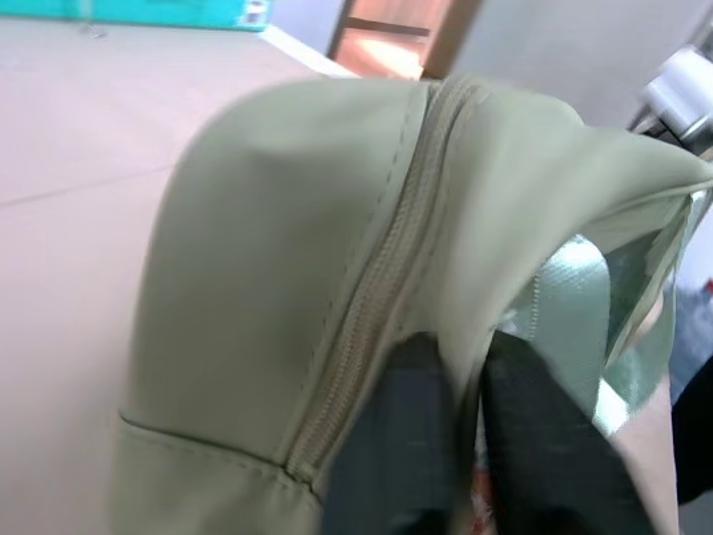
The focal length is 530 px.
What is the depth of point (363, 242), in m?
0.103
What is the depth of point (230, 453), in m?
0.114
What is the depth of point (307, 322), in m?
0.108
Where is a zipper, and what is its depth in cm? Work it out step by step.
Position in the image: (355, 346)
Edge pixels: (308, 480), (464, 79)
Apparent span = sqrt((464 - 308)^2 + (480 - 79)^2) = 430 px
True span: about 9.4 cm
Distance = focal length * true span / apparent span = 530 * 9.4 / 430 = 11.6 cm
